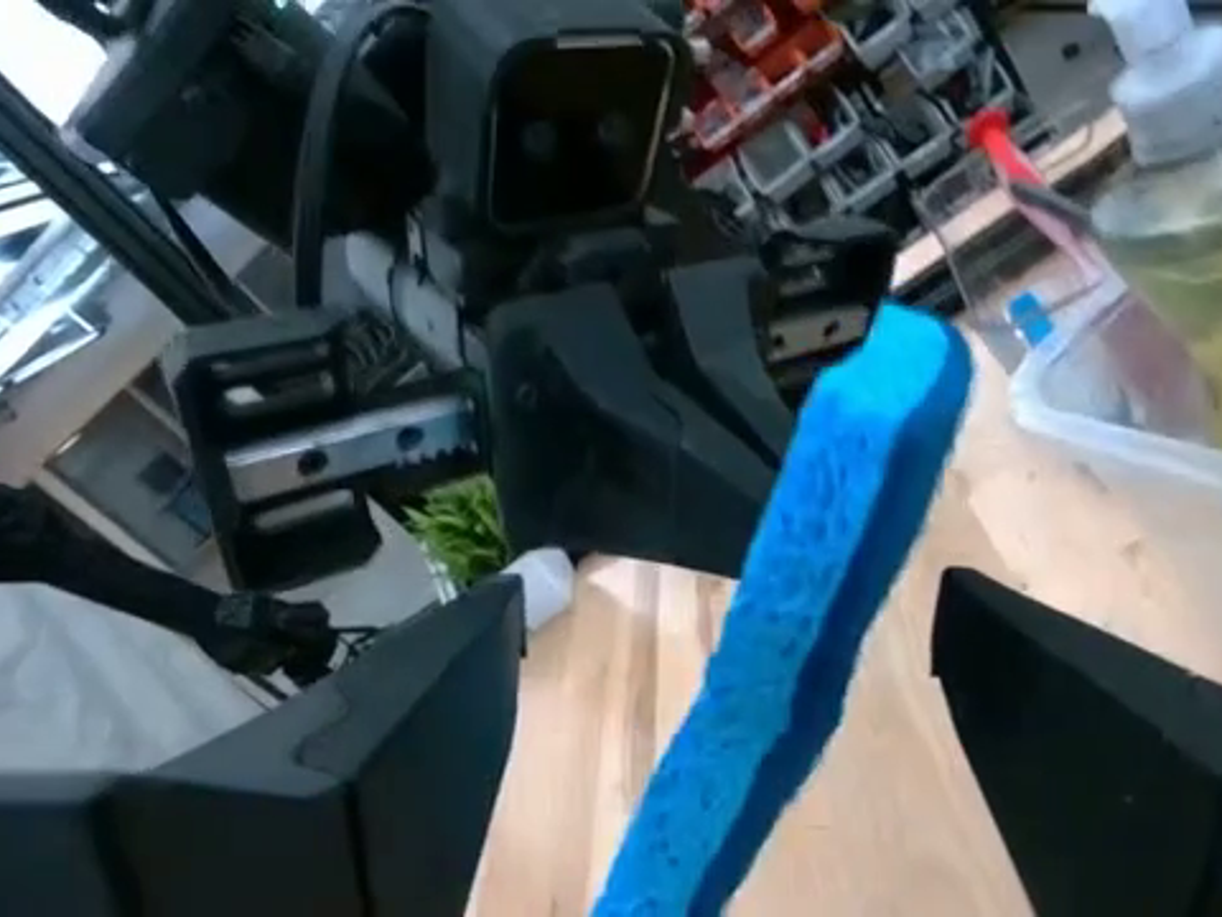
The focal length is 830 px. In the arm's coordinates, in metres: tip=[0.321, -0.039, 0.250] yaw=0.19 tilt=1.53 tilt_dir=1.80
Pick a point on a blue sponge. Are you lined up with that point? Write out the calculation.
Blue sponge: pixel (879, 419)
Going straight down, the gripper lands: below the picture
Offset right in the picture ≈ 0.031 m
Offset up in the picture ≈ -0.016 m, ignoring height (the point only appears above the landing spot because of the viewpoint)
Picture right, in the arm's axes = (cos(yaw), sin(yaw)) = (cos(0.19), sin(0.19)) = (0.982, 0.189)
Picture up, in the arm's axes = (-sin(yaw), cos(yaw)) = (-0.189, 0.982)
Move = offset right · picture right + offset up · picture up = 0.031 · (0.982, 0.189) + (-0.016) · (-0.189, 0.982) = (0.033, -0.010) m
Goal = tip + move = (0.321, -0.039) + (0.033, -0.010) = (0.354, -0.049) m
Distance to move = √(0.033² + (-0.010)²) = 0.034 m
Lined up (within 0.02 m)? 0.034 ≥ 0.02, so no
